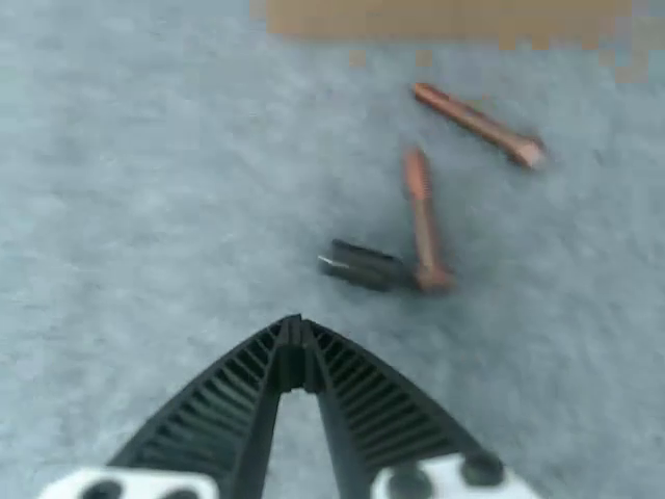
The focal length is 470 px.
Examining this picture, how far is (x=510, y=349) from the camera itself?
0.222m

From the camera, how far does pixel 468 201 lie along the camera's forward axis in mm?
239

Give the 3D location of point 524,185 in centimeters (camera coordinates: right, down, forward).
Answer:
(9.9, -3.3, 24.0)

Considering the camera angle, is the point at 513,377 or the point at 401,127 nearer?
the point at 513,377

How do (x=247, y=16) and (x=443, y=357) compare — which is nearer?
(x=443, y=357)

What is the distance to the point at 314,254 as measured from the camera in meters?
0.235

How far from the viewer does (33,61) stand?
268 mm

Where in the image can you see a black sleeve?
(364,268)

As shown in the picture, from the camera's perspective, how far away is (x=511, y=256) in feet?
0.761

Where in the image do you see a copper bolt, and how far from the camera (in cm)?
(421, 217), 22.9 cm

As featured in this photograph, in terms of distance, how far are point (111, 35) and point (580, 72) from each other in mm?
263

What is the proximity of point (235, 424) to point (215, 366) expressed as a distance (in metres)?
0.021

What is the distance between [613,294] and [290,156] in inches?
6.85

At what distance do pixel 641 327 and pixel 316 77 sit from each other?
0.207 metres

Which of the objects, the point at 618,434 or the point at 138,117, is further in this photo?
the point at 138,117

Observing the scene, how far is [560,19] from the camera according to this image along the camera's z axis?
0.824 feet

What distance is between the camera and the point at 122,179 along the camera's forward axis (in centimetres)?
24.9

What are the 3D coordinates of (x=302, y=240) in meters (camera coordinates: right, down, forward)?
(-0.014, -0.005, 0.237)

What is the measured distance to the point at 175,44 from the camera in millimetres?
268
